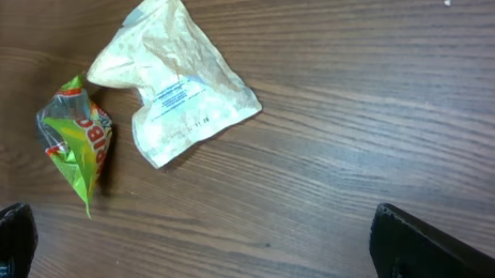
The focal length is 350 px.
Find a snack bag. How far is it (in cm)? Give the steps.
Pixel: (74, 124)
Edge pixels: (55, 165), (110, 127)
Size in pixels = sqrt((110 - 55)^2 + (165 - 127)^2) = 67 px
Actual size ≈ 7.5 cm
Distance = focal length * actual size / size in pixels = 350 * 7.5 / 67 = 39.2 cm
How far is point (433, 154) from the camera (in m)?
0.292
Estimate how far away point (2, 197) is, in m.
0.533
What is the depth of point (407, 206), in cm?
29.3
